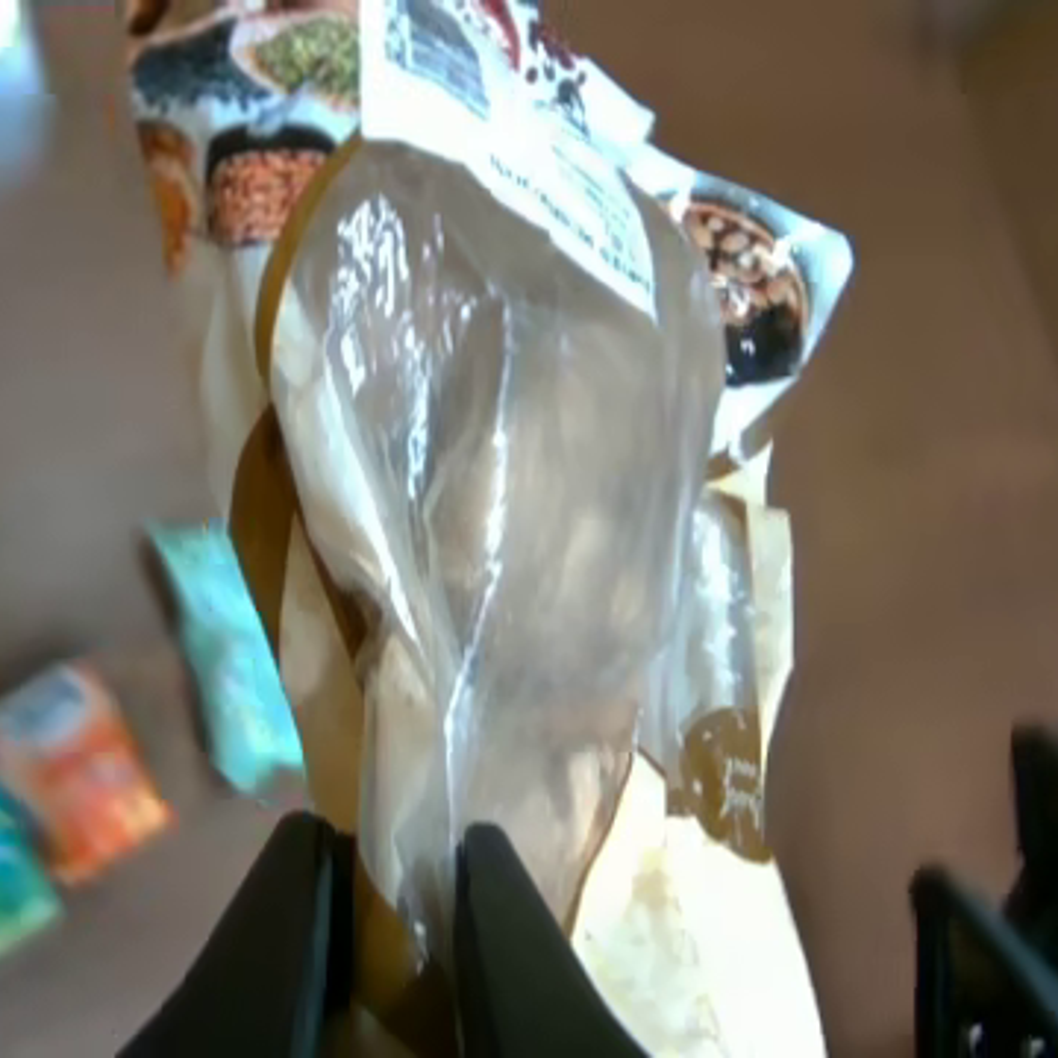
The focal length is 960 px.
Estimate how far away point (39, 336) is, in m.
0.415
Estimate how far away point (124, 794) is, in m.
0.366
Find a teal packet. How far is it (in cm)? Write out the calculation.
Position in the image: (257, 750)
Endpoints: (195, 527), (265, 785)
Span in pixels = sqrt((265 - 195)^2 + (785 - 527)^2) = 267 px
Physical span ≈ 11.5 cm
Distance from the camera = focal length * physical span / span in pixels = 960 * 11.5 / 267 = 41.3 cm
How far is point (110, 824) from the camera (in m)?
0.364
